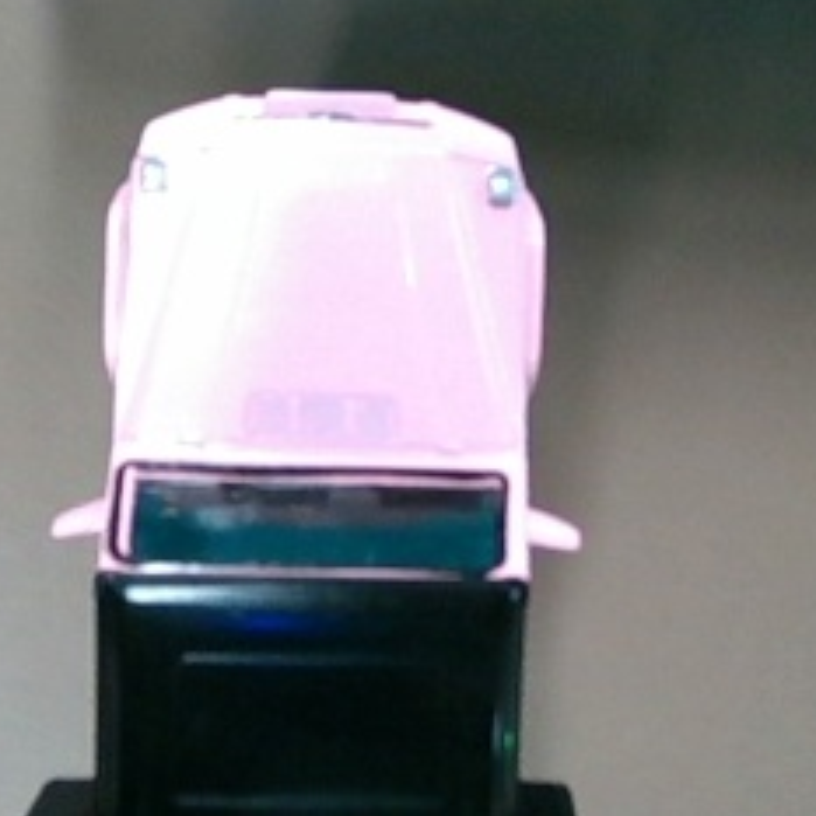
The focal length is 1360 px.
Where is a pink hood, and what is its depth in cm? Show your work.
Position in the image: (320, 306)
Edges: (103, 334), (541, 334)
Span in the image = 541 - 103 = 438 px
True span ~ 5.1 cm
Depth = focal length * true span / span in the image = 1360 * 5.1 / 438 = 15.8 cm
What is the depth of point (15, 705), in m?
0.27
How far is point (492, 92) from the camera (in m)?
0.27
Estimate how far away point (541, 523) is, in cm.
26.6
